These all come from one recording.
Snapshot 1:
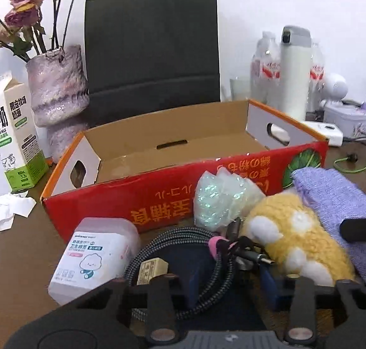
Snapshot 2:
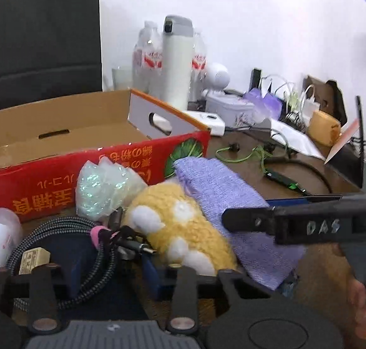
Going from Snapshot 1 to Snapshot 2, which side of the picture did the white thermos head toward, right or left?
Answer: Left
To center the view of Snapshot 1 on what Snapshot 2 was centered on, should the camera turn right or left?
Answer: Right
